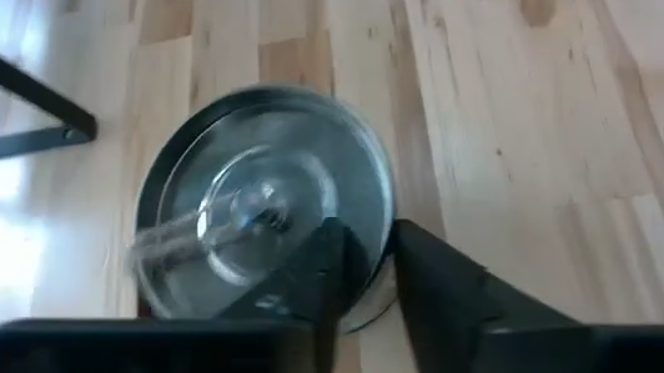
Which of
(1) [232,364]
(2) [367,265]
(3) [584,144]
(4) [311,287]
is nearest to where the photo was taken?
(1) [232,364]

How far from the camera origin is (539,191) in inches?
7.03

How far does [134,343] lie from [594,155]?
7.80 inches

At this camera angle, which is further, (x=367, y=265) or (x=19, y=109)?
(x=19, y=109)

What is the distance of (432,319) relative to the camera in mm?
76

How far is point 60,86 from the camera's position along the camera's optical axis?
25.3 centimetres

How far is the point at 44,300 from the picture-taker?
0.694 feet

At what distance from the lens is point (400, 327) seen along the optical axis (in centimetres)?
17.4

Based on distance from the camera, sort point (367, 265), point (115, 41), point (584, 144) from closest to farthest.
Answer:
1. point (367, 265)
2. point (584, 144)
3. point (115, 41)

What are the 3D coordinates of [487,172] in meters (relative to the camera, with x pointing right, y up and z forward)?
(0.072, 0.006, 0.186)

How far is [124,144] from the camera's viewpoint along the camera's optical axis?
23.1 centimetres

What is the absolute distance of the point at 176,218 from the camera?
0.394 ft

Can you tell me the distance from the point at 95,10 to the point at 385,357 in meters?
0.28

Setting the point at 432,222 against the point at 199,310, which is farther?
the point at 432,222

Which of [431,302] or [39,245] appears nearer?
[431,302]

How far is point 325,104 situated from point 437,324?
0.07 metres

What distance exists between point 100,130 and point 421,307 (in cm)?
22.6

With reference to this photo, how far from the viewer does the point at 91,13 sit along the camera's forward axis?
265mm

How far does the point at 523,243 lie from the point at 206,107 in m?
0.14

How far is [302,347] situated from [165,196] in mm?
88

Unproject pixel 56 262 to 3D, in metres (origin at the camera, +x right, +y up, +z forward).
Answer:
(-0.148, -0.041, 0.217)

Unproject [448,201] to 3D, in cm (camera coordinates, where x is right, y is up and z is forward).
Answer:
(5.3, -0.7, 18.5)

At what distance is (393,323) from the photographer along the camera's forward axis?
0.576 feet
